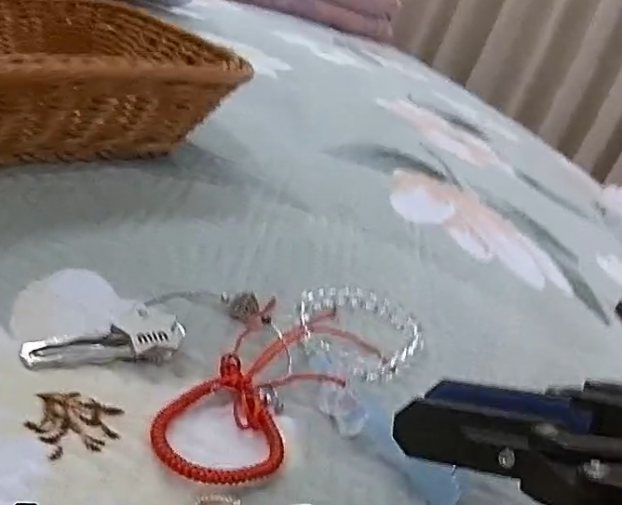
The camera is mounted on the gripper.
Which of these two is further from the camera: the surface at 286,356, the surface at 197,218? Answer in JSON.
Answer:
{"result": "surface at 197,218"}
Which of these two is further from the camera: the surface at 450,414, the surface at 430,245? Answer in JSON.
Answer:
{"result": "surface at 430,245"}
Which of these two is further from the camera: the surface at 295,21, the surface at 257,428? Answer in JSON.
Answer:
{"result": "surface at 295,21"}
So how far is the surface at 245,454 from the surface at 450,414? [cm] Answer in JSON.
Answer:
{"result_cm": 6.4}
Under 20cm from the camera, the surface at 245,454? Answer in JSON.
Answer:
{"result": true}
